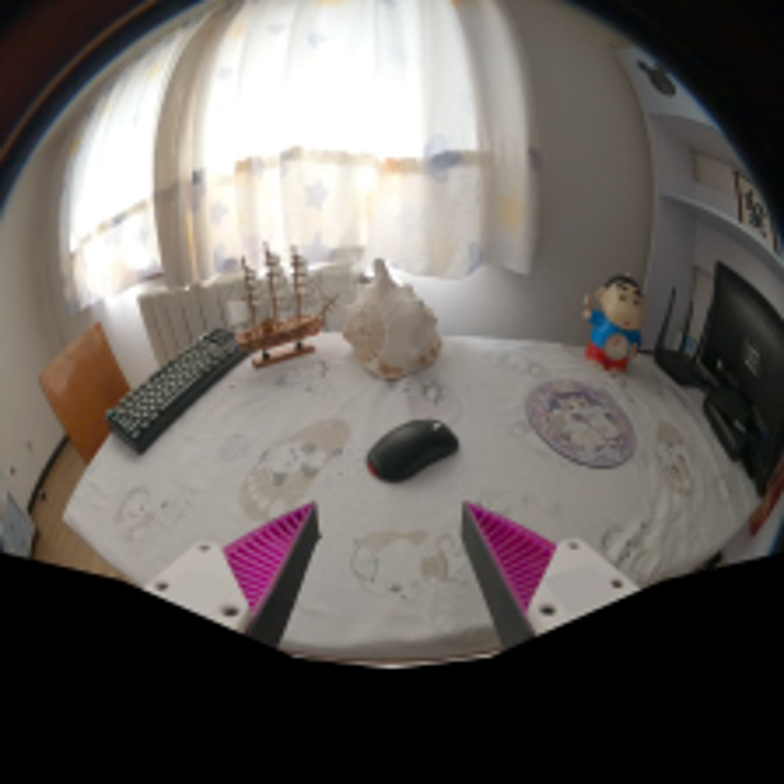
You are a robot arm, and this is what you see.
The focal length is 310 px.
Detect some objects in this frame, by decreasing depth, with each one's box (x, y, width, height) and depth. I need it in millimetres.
- white radiator: [136, 270, 224, 94], 827 mm
- wooden model ship: [234, 245, 102, 123], 550 mm
- large conch shell: [343, 259, 98, 119], 516 mm
- cartoon boy figurine: [584, 276, 60, 95], 498 mm
- round purple mouse pad: [525, 378, 112, 91], 438 mm
- black keyboard: [105, 329, 140, 126], 399 mm
- black computer mouse: [368, 420, 90, 63], 376 mm

